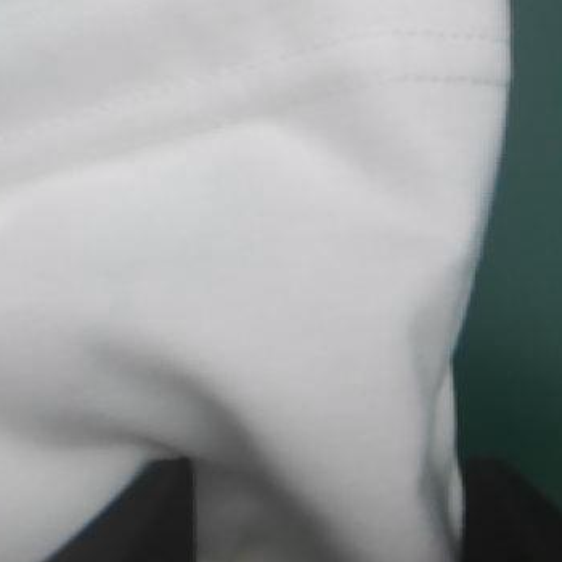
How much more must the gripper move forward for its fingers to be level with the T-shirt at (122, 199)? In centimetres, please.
2.3 centimetres
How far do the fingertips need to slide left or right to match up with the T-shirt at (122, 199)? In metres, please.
Left by 0.032 metres
